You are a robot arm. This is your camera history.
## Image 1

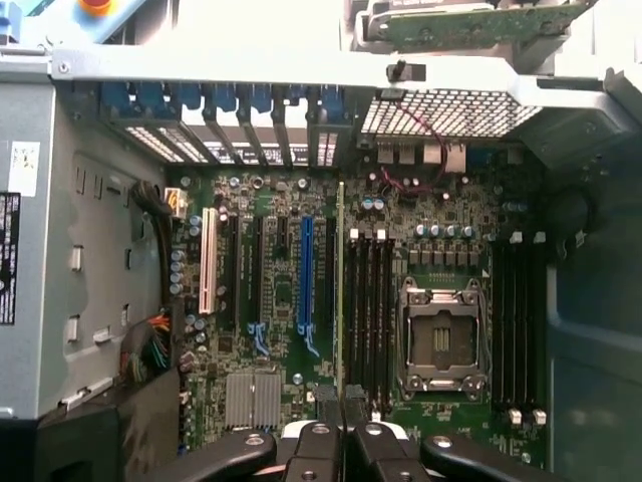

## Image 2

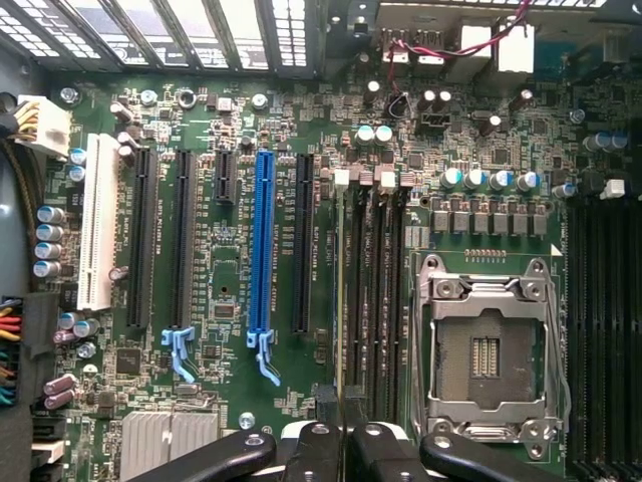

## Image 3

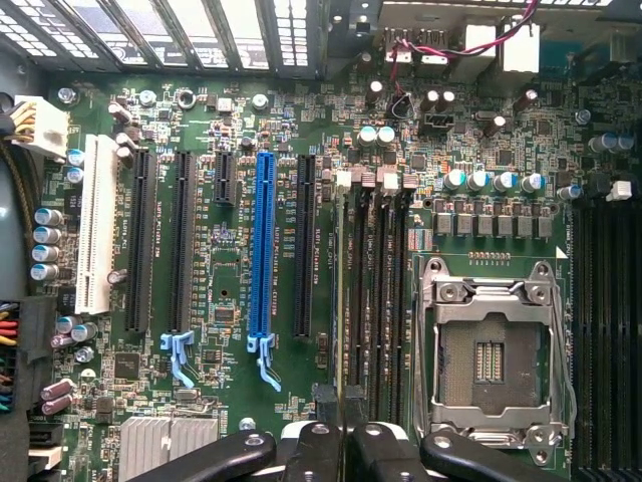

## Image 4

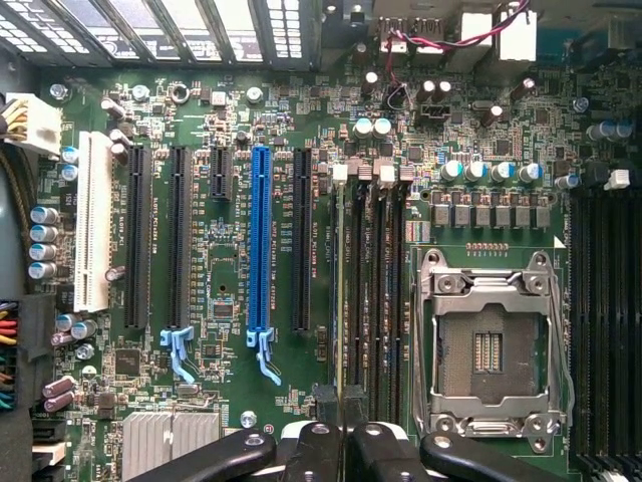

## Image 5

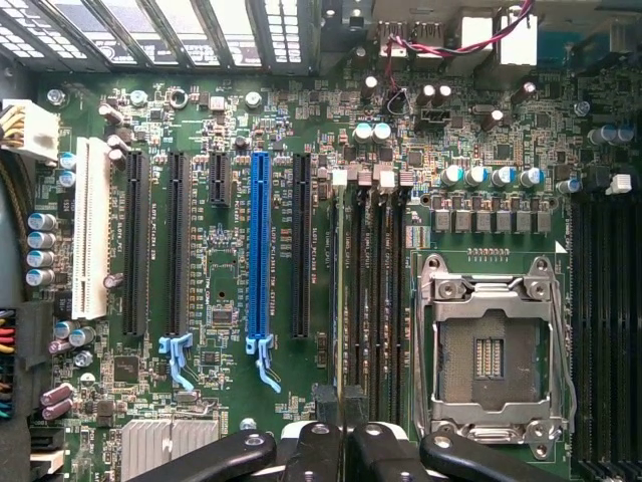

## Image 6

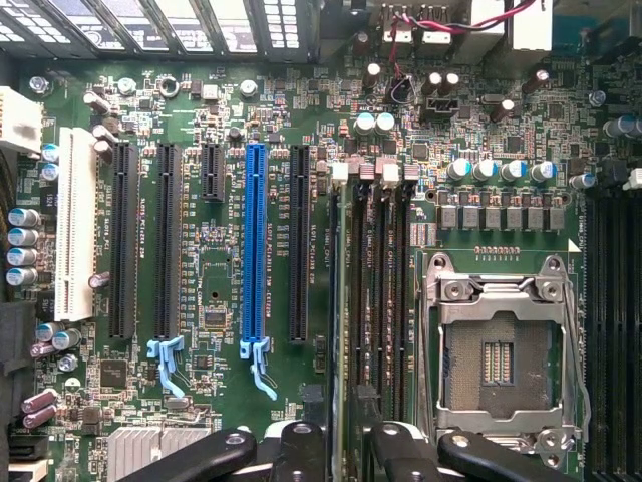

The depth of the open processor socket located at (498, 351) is 18.8 centimetres.
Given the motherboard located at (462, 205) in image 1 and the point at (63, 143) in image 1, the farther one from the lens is the motherboard located at (462, 205) in image 1.
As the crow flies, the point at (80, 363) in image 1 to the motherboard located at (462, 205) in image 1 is 30.4 centimetres.
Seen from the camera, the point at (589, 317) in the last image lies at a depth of 19.1 centimetres.
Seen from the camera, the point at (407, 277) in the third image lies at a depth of 20.3 centimetres.
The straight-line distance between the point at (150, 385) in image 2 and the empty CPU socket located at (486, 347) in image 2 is 17.4 centimetres.
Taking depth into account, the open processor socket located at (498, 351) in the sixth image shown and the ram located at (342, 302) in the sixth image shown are 8.0 centimetres apart.
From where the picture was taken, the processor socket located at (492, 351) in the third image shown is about 20.0 centimetres away.
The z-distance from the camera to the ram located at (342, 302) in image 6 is 18.1 centimetres.
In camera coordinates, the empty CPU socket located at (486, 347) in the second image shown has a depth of 20.3 centimetres.
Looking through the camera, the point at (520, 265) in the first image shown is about 34.0 centimetres away.
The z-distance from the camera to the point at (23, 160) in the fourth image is 19.1 centimetres.
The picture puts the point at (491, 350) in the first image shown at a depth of 33.5 centimetres.
